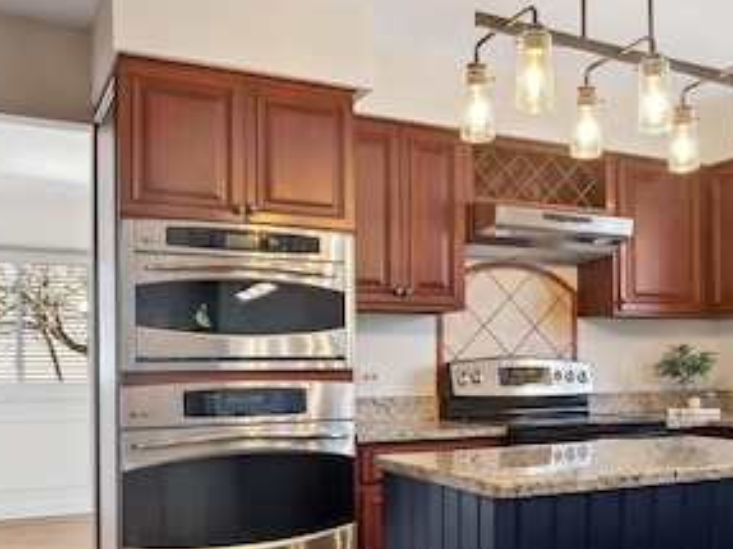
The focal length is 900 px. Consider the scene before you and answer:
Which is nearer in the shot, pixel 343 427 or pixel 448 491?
pixel 448 491

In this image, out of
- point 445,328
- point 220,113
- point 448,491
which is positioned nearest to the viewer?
point 448,491

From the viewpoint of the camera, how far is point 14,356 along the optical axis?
7.31 metres

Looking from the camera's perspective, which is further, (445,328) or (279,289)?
(445,328)

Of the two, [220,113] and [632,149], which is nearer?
[220,113]

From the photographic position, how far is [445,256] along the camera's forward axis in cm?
383

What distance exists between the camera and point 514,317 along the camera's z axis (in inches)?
168

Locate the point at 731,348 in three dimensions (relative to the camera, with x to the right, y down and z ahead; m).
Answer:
(1.94, 0.39, 4.53)

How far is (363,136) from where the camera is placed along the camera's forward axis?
3.77m

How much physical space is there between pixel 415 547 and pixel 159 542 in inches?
49.2

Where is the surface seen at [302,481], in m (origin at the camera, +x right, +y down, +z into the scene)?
(-0.22, 0.74, 3.24)

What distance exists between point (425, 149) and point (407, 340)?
2.77ft

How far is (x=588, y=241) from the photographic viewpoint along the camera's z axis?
4010mm

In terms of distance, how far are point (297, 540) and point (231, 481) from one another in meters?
0.31

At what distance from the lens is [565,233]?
12.7ft

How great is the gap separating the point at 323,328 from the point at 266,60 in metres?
0.95

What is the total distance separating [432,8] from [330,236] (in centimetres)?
96

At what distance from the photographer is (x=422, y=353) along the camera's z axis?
13.4ft

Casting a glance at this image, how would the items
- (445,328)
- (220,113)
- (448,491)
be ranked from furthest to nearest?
(445,328)
(220,113)
(448,491)

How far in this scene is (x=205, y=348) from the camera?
3185mm

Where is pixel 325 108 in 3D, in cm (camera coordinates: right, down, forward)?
(-13, -60, 342)

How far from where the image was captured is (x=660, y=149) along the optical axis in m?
4.43

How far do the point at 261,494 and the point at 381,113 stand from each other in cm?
164
